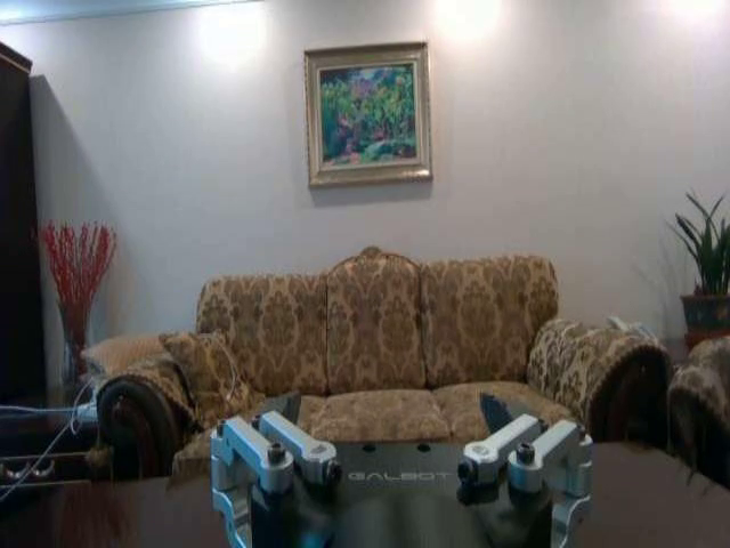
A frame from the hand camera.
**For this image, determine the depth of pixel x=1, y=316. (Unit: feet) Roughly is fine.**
The depth at pixel x=1, y=316 is 7 feet.

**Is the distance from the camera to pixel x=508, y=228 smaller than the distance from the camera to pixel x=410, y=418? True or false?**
False

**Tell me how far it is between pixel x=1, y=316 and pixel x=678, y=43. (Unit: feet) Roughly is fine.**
The estimated distance from pixel x=678, y=43 to pixel x=1, y=316 is 14 feet.

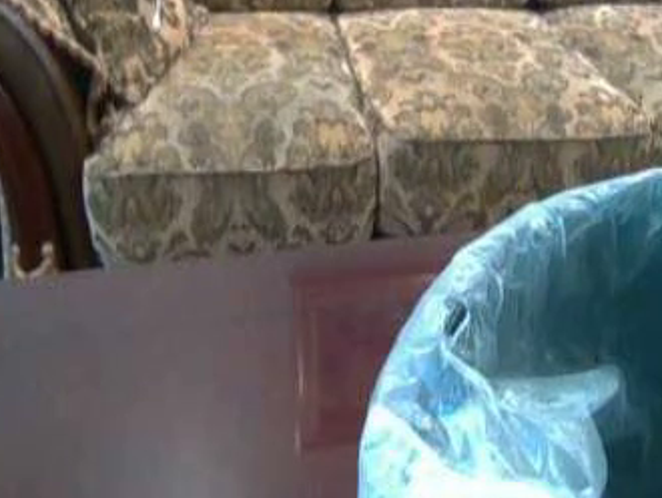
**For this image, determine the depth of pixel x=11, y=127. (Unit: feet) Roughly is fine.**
The depth at pixel x=11, y=127 is 4 feet.

